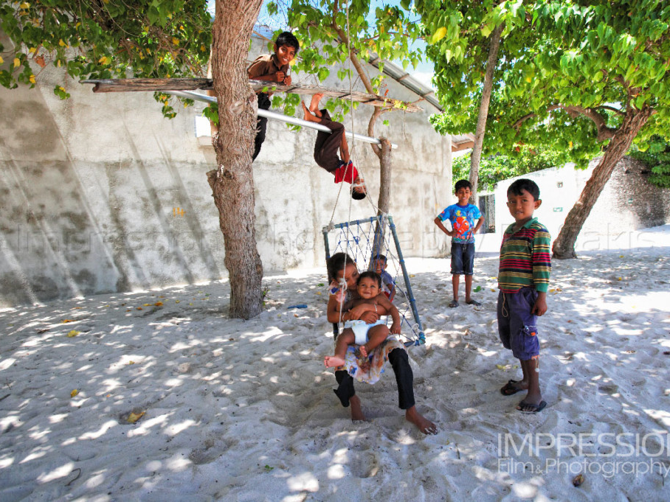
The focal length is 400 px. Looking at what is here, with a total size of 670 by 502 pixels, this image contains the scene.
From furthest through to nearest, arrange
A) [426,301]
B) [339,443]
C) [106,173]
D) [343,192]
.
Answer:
[343,192], [106,173], [426,301], [339,443]

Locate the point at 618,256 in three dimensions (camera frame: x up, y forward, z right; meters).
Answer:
(-0.12, 7.62, 5.52)

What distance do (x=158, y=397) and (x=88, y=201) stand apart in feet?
13.7

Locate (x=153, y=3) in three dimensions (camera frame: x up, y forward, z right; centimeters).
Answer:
(182, 293, -133)

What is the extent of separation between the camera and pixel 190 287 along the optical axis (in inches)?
241

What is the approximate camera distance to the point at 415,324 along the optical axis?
12.4 ft

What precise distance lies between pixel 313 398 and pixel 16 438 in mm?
1613

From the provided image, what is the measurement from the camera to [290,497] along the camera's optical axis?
1.64 m

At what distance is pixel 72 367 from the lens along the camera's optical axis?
3020 millimetres

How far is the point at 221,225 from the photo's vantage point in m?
4.09

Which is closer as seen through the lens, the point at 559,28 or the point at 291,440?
the point at 291,440

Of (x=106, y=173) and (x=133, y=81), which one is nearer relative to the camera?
(x=133, y=81)

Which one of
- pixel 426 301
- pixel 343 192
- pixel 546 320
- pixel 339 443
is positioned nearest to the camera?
pixel 339 443

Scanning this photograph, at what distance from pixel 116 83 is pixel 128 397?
88.1 inches

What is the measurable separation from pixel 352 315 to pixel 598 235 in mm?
15064

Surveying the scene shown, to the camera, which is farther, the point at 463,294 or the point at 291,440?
the point at 463,294

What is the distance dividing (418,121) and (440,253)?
3.14m

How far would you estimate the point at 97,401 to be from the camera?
99.0 inches

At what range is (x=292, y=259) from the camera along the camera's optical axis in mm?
7335

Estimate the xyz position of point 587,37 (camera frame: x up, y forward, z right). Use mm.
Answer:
(2107, 3862, 2490)

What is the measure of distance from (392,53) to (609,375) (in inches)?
145

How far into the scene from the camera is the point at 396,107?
152 inches

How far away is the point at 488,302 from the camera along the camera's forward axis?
4.42m
